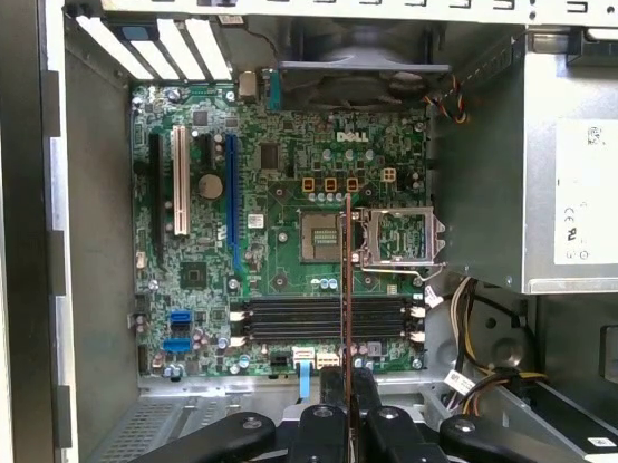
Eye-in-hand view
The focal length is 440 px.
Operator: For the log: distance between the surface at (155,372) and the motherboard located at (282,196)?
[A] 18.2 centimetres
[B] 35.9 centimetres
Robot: [A] 18.2 centimetres
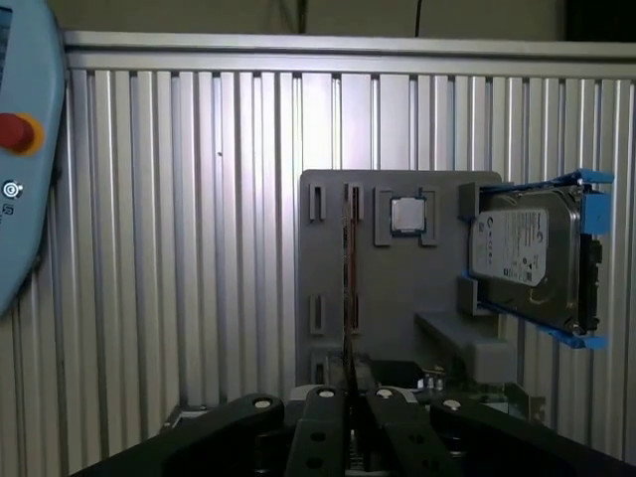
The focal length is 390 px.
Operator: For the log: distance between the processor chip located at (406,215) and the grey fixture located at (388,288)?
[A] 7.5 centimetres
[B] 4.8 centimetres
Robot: [A] 7.5 centimetres
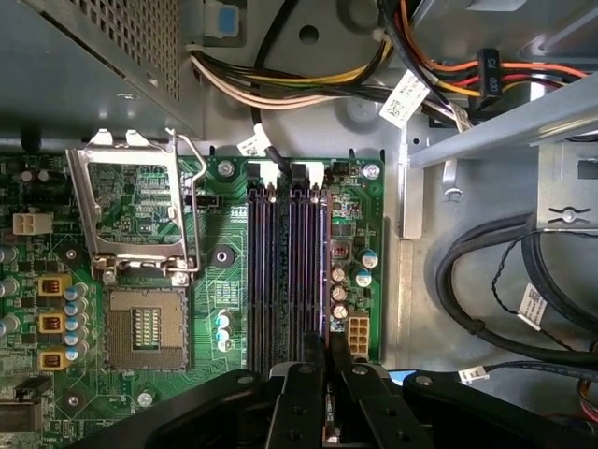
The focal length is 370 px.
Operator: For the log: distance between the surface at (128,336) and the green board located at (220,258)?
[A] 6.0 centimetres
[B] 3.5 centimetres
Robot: [A] 6.0 centimetres
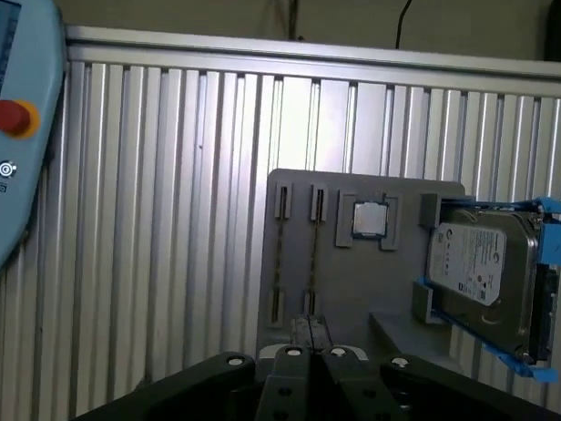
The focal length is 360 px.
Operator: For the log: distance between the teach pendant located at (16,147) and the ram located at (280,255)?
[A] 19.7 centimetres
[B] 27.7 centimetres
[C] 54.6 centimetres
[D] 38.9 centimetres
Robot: [B] 27.7 centimetres
